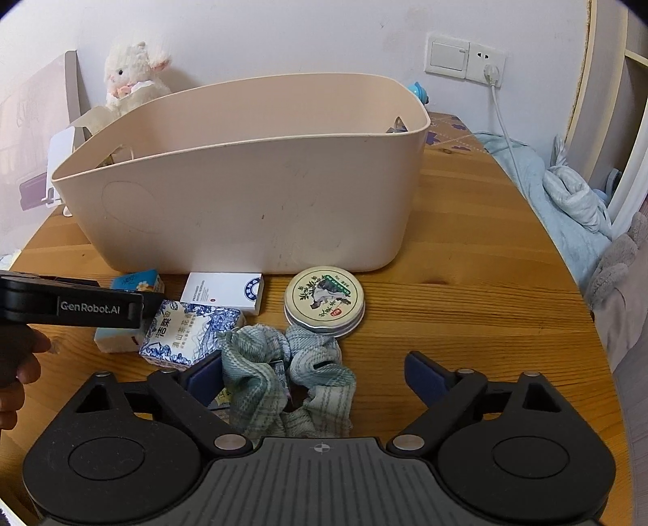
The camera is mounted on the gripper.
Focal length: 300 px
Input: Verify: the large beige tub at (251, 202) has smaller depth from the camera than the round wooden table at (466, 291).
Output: yes
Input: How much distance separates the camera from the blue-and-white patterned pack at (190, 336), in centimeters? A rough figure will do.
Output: 18 cm
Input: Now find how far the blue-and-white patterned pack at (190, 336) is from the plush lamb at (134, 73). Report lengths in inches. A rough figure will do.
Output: 22 in
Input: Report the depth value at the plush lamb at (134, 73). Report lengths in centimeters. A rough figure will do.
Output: 38 cm
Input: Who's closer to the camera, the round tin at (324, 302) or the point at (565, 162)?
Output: the round tin at (324, 302)
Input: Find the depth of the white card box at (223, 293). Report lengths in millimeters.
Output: 211 mm
